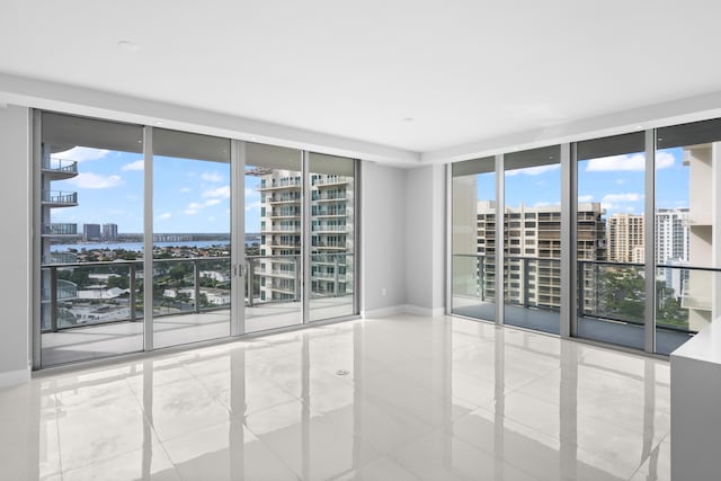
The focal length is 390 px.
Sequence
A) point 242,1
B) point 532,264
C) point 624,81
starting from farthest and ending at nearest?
1. point 532,264
2. point 624,81
3. point 242,1

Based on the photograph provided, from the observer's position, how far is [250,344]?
502 cm

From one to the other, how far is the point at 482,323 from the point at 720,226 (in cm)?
310

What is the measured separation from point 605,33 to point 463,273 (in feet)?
14.8

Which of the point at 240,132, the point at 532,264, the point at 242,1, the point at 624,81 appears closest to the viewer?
the point at 242,1

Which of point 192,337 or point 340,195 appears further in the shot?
point 340,195

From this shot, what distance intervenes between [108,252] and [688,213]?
6464mm

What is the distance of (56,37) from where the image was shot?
272 cm

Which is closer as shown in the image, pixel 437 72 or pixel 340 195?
pixel 437 72

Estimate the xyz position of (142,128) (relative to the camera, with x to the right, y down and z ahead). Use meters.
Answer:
(-2.53, -1.29, 4.57)

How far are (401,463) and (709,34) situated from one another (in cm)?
349

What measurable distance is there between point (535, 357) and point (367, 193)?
353cm

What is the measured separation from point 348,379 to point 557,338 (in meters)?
3.12

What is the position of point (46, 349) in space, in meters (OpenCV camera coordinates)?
(-3.26, 1.13, 4.09)

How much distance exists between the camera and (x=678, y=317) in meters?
4.52

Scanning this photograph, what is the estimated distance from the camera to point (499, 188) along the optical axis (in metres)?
6.07

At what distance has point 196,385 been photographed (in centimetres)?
364

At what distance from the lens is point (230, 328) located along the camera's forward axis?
522 centimetres

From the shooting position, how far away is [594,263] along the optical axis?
5137mm

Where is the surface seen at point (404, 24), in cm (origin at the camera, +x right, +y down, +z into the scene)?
(29, -142, 259)

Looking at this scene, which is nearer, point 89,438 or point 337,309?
point 89,438

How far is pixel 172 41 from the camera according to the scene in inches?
110

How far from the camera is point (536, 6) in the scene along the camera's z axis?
2373 millimetres
